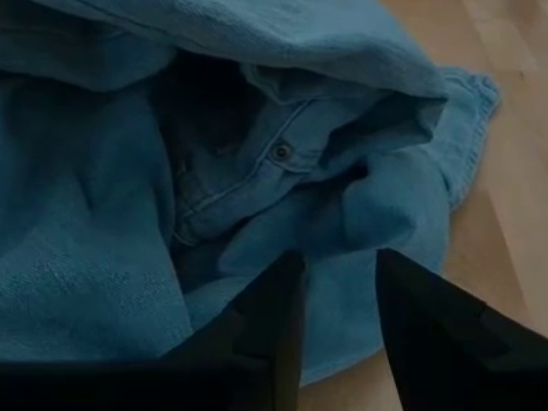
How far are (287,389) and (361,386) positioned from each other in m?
0.16

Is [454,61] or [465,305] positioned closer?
[465,305]

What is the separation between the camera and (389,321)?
0.308 ft

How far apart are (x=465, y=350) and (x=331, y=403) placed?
0.565 ft

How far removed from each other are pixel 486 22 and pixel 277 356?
49.6 centimetres

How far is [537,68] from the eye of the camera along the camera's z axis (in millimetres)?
391

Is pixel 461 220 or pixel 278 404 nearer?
pixel 278 404

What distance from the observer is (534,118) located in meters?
0.34

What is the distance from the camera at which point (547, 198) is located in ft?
0.95

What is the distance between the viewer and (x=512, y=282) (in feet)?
0.82

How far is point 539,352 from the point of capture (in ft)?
0.19

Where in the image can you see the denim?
[133, 190]

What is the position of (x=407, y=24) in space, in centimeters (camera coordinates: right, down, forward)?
(14.1, -19.1, 45.8)

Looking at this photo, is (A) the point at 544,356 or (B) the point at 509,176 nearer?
(A) the point at 544,356

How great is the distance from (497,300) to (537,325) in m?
0.02

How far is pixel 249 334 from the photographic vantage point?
0.07 m

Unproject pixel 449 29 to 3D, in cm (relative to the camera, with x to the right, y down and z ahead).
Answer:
(18.1, -18.2, 44.7)

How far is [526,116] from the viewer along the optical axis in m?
0.35
